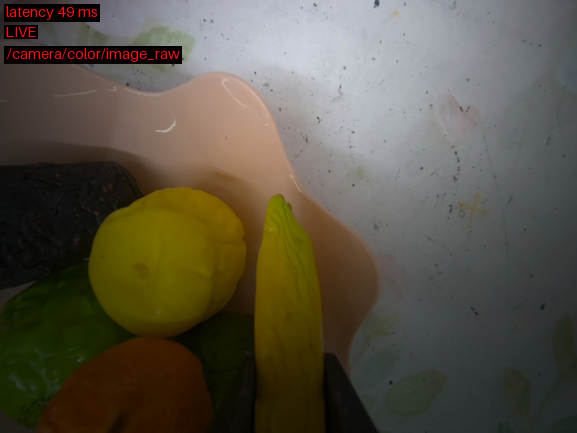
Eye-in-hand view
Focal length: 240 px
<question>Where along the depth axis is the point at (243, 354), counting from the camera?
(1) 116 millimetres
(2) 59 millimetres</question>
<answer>(1) 116 millimetres</answer>
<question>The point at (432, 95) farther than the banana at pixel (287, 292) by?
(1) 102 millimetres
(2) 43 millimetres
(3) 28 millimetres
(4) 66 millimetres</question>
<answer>(1) 102 millimetres</answer>
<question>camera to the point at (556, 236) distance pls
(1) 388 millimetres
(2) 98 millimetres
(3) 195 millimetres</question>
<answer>(3) 195 millimetres</answer>
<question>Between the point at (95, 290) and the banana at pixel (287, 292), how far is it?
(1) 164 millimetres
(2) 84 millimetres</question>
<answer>(2) 84 millimetres</answer>
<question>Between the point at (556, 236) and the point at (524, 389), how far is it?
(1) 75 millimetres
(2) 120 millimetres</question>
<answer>(2) 120 millimetres</answer>
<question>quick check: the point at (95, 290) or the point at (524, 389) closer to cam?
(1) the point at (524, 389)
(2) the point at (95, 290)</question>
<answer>(2) the point at (95, 290)</answer>
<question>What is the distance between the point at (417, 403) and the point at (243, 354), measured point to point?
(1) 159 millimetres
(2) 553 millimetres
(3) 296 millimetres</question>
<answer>(1) 159 millimetres</answer>
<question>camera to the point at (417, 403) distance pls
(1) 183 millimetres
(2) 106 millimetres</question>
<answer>(1) 183 millimetres</answer>
